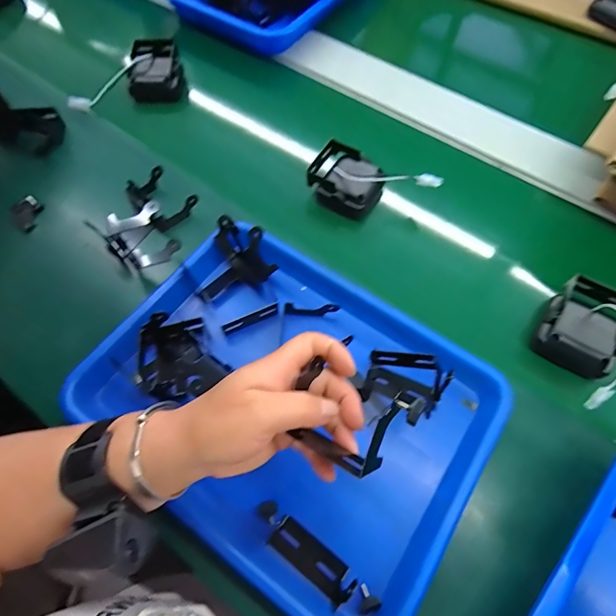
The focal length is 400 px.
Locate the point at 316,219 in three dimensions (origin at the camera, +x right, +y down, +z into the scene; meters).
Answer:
(0.011, -0.114, 0.511)

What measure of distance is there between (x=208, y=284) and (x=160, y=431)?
0.202 meters

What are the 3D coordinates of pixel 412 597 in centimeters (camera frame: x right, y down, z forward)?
(7.4, 20.4, 28.0)

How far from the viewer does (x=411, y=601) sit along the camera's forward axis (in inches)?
10.99

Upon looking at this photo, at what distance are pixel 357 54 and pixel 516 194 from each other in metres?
0.566

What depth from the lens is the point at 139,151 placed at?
0.602 meters

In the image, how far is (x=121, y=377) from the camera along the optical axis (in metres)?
0.380

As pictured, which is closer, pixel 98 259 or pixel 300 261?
pixel 300 261

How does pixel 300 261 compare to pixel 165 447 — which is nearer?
pixel 165 447

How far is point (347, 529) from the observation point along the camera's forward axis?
321 mm

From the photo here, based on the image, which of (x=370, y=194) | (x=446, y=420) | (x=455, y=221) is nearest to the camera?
(x=446, y=420)

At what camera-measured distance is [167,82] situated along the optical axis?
1.783 feet

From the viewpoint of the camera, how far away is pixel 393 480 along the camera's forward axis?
1.109ft

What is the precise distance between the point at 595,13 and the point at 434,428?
692 millimetres

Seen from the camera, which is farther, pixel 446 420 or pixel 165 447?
pixel 446 420

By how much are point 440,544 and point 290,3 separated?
2.447ft

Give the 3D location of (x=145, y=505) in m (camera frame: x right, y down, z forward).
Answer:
(-0.108, 0.131, 0.263)

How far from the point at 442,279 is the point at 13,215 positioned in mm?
512

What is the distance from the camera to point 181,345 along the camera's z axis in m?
0.398

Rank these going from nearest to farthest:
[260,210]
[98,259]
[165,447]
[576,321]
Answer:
[165,447] < [576,321] < [98,259] < [260,210]

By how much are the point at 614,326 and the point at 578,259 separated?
24.62 inches

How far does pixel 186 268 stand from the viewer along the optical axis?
1.313 feet

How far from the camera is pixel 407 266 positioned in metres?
0.510
